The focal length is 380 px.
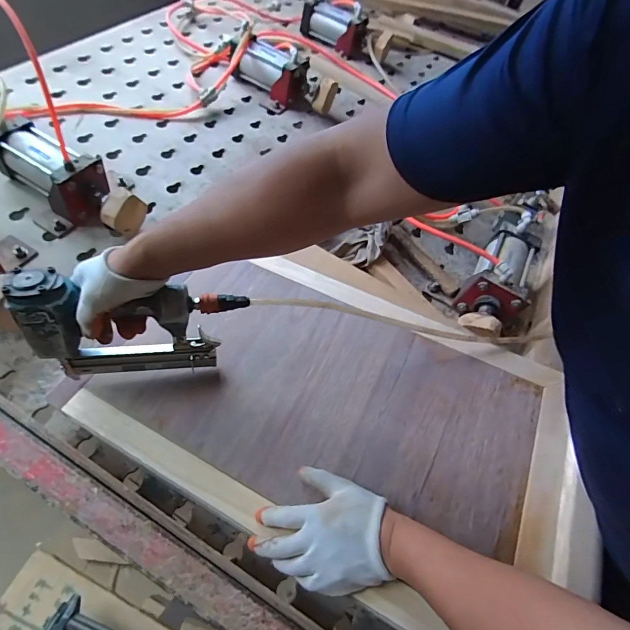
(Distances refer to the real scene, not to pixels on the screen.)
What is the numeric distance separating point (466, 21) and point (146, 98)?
1361mm

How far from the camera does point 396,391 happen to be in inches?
21.98

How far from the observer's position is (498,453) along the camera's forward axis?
20.34 inches

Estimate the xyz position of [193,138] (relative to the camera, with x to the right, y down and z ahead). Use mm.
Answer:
(-313, -442, 957)

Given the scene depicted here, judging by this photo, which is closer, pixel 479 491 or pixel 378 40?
pixel 479 491

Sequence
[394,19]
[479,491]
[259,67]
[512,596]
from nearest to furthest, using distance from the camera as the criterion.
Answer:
[512,596] → [479,491] → [259,67] → [394,19]

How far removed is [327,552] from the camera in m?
0.383

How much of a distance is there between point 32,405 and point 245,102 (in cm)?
96.7

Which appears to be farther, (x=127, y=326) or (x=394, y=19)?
(x=394, y=19)

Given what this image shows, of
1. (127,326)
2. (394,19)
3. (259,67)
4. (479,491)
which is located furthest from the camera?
(394,19)

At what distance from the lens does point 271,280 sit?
65.5cm

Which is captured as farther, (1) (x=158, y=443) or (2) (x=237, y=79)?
(2) (x=237, y=79)

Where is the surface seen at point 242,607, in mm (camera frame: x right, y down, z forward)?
(-78, 312, 372)

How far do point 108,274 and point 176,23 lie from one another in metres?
1.241

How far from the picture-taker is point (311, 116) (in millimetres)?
1120

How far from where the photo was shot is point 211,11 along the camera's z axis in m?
1.337

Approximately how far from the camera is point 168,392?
51.4cm

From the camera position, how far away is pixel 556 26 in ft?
0.783

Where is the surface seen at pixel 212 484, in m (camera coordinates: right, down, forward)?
(-0.130, 0.214, 0.446)

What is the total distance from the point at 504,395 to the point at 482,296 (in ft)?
0.868

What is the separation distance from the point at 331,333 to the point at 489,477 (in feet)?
0.951

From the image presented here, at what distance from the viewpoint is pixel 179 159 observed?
2.988 feet

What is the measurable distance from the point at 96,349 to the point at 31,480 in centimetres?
17.2
